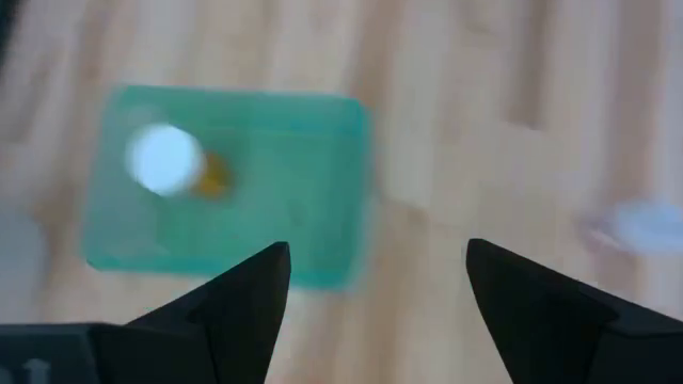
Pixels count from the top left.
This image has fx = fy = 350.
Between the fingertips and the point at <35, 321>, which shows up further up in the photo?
The fingertips.
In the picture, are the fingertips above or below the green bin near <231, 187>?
Below.
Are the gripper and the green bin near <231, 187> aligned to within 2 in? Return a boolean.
False
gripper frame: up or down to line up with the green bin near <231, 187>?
Down.
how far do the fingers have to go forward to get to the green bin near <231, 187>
18.0 cm.
